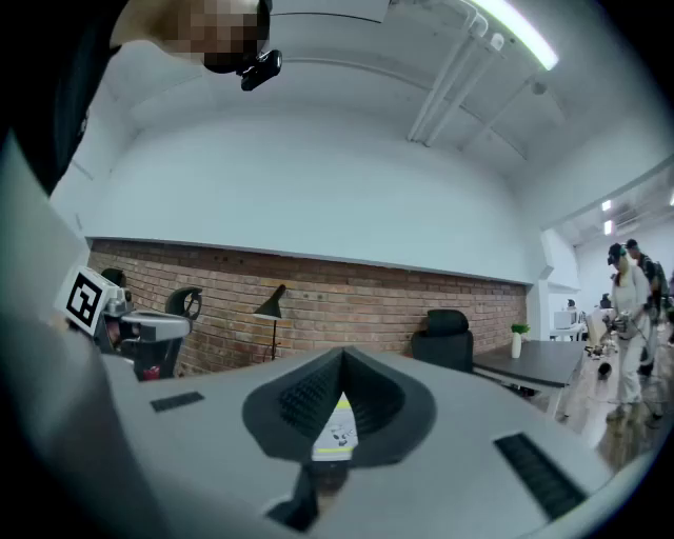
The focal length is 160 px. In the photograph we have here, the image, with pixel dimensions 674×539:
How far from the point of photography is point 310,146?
1078 millimetres

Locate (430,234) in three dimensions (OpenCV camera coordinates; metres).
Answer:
(0.643, -0.247, 1.058)

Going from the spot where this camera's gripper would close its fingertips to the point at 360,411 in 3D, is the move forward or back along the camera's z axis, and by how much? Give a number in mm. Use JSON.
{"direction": "back", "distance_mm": 25}

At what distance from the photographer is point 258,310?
66.0 centimetres

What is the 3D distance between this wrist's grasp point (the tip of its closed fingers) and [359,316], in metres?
0.921

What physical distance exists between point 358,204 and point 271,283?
76.2 centimetres

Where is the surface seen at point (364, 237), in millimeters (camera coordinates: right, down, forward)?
(142, -189, 960)

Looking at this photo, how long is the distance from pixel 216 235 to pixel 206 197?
0.336m

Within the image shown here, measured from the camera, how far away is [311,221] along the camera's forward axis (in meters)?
0.927

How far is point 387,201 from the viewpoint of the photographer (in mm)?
1058

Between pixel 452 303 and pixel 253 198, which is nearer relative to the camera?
pixel 253 198

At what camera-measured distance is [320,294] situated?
977 millimetres

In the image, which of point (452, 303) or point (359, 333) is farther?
point (452, 303)

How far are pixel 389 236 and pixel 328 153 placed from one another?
0.818m

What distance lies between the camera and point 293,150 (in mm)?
1045

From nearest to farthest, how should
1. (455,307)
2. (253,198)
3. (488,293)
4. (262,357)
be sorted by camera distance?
(262,357) → (253,198) → (455,307) → (488,293)

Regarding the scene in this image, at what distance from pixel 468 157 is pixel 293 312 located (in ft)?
8.878

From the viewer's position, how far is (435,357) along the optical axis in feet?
2.816

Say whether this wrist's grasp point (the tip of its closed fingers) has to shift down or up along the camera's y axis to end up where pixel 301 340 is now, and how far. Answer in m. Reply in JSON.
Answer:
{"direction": "down", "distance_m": 0.384}

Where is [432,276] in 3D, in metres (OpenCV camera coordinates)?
(0.705, 0.065, 1.141)

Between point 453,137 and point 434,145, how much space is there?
0.370 metres

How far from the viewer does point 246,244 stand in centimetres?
83.0

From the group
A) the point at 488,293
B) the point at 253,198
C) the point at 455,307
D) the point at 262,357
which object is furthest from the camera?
the point at 488,293

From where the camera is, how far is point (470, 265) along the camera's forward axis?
107.0 centimetres

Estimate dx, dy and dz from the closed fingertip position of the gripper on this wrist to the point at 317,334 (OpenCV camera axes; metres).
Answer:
(-0.141, 0.350, 0.810)

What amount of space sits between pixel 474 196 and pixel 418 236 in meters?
1.056

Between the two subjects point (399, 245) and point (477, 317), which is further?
point (477, 317)
